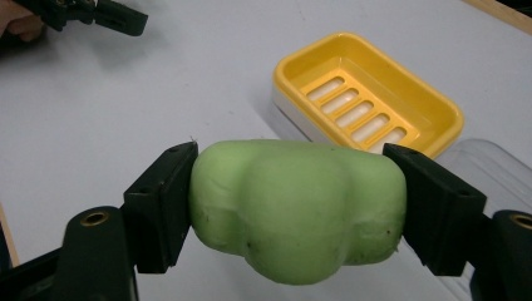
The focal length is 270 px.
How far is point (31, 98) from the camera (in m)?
0.241
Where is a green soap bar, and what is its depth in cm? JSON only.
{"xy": [297, 203], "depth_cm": 6.3}
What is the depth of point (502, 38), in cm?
30.0
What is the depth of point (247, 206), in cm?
6.7
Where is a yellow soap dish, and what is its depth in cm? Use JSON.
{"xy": [355, 102], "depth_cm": 23.5}
